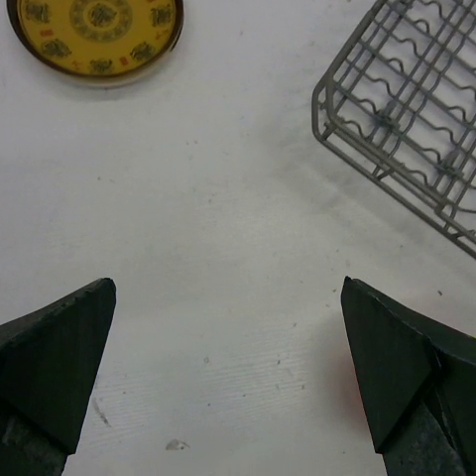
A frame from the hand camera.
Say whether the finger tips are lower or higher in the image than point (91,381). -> higher
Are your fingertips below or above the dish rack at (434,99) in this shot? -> below
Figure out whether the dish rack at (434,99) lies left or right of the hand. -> right
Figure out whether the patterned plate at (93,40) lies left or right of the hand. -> left
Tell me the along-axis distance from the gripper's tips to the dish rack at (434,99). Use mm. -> roughly 294mm
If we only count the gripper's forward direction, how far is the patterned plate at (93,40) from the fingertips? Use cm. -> roughly 28.9cm
